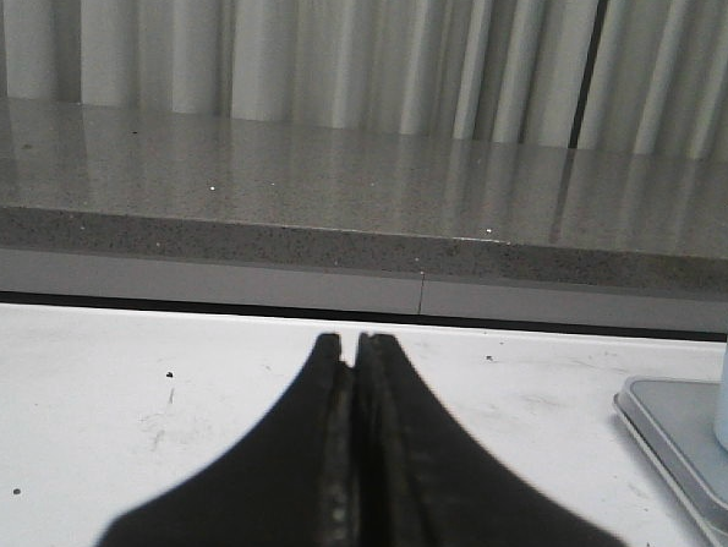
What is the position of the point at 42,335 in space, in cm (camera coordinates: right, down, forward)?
(-27.7, 5.3, 52.4)

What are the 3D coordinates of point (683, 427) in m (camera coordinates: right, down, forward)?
(0.218, 0.105, 0.419)

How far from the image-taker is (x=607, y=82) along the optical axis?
1154 mm

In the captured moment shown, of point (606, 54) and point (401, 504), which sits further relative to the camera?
point (606, 54)

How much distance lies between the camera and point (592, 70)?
1153 millimetres

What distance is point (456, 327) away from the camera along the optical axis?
613mm

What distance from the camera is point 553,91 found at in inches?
45.63

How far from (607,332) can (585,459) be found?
0.782 feet

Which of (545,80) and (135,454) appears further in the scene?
(545,80)

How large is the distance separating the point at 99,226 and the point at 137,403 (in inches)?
7.51

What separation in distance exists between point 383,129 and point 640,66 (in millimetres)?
515

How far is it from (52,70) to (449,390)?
99.4 cm

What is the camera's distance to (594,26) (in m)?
1.121

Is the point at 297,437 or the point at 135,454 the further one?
the point at 135,454

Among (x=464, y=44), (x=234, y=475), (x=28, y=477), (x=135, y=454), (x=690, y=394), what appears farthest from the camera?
(x=464, y=44)

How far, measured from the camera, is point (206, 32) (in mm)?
1098

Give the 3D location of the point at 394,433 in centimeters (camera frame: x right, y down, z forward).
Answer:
(0.4, 2.1, 8.1)

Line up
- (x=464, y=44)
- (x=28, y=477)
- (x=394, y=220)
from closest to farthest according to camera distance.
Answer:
1. (x=28, y=477)
2. (x=394, y=220)
3. (x=464, y=44)

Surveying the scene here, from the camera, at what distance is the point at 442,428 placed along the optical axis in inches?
3.24

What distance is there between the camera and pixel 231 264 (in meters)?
0.579

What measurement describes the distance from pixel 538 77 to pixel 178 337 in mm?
925

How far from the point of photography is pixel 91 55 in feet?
3.501

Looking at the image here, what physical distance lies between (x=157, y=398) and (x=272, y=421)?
0.405 meters
